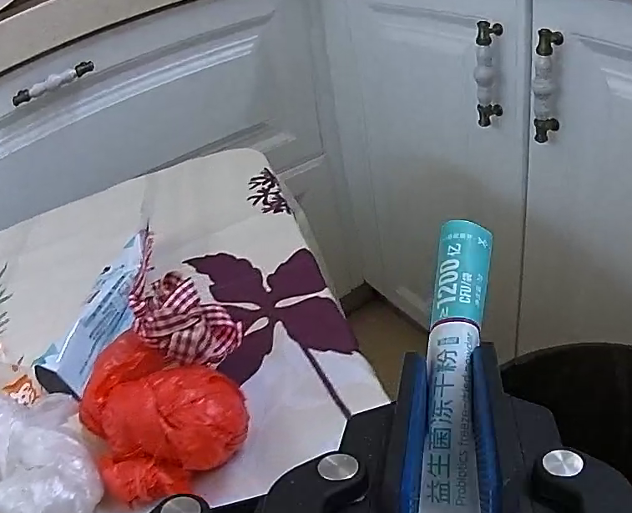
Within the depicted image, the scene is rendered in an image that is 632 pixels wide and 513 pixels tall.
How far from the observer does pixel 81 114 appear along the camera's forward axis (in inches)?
25.01

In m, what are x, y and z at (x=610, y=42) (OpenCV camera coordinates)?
(0.251, -0.193, 0.369)

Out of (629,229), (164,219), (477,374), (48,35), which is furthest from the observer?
(48,35)

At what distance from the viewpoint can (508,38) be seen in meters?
0.465

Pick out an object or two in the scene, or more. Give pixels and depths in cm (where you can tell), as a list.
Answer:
- orange plastic bag [166,431]: 17.4 cm
- red-checked wrapper [187,327]: 19.5 cm
- clear crumpled plastic bag [32,465]
- pale blue packet [103,314]: 26.4 cm
- teal-and-white probiotic powder stick [456,373]: 11.2 cm

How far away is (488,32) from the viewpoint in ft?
1.510

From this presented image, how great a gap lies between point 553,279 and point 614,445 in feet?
0.748

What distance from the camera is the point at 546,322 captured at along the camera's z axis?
626 millimetres

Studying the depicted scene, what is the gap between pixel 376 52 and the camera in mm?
678

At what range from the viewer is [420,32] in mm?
582

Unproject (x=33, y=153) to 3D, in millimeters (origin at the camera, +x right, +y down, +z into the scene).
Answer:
(-396, -131, 618)

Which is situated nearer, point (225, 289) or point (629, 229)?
point (225, 289)

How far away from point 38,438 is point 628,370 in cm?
45.1

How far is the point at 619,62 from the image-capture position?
0.371 m

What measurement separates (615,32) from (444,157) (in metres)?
0.315

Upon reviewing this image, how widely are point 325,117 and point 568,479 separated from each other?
2.722 feet

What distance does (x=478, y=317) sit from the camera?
12.3 centimetres

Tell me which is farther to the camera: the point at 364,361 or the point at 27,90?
the point at 27,90
